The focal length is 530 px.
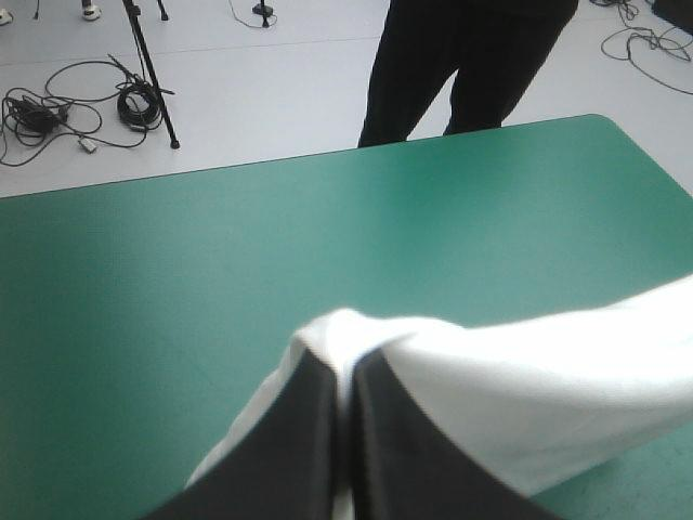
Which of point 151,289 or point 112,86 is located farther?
point 112,86

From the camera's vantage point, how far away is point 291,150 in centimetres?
199.6

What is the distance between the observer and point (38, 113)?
1.853 metres

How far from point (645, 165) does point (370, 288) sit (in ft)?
1.765

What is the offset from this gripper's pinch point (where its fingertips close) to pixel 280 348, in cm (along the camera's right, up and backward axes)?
(-6.7, -9.0, -44.4)

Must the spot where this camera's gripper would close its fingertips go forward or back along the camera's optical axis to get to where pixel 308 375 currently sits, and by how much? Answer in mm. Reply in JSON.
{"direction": "back", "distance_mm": 24}

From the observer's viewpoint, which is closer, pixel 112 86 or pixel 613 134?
pixel 613 134

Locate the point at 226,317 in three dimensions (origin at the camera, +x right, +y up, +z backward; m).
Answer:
(-0.125, -0.092, -0.580)

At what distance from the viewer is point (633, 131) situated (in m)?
2.445

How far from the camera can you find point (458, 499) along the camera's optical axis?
2.43 inches

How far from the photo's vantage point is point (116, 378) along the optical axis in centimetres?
52.1

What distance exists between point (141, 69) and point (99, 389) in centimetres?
195.8

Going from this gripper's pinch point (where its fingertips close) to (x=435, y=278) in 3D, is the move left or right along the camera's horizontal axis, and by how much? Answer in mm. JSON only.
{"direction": "right", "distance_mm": 112}

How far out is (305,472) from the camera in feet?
0.223

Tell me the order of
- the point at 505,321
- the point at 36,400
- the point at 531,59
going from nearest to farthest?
1. the point at 36,400
2. the point at 505,321
3. the point at 531,59

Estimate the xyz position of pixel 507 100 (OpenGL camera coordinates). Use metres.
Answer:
(0.391, 0.317, -1.280)

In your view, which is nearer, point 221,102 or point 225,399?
point 225,399

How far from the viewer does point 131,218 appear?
25.74 inches

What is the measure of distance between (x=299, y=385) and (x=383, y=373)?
0.051ft

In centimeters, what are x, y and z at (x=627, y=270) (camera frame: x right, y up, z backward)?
(37.1, -4.8, -70.4)

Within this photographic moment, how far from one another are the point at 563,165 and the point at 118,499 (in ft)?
2.401

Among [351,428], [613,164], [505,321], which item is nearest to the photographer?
[351,428]

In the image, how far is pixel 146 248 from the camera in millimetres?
626

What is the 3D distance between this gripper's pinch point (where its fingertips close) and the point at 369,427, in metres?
0.040

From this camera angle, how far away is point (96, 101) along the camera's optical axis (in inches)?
79.91

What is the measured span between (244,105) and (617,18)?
240.6cm

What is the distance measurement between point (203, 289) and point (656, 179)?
707 millimetres
